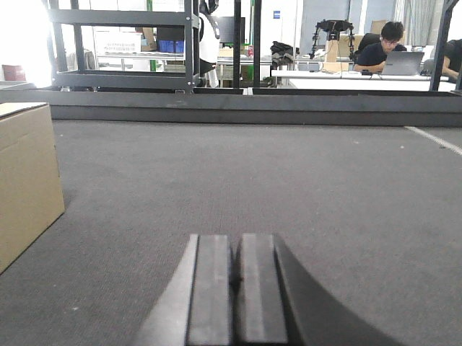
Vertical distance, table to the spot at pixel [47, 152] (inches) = 3.7
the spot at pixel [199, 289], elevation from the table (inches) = 6.9
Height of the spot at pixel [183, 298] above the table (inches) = 6.9
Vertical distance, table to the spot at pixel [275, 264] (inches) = 6.9
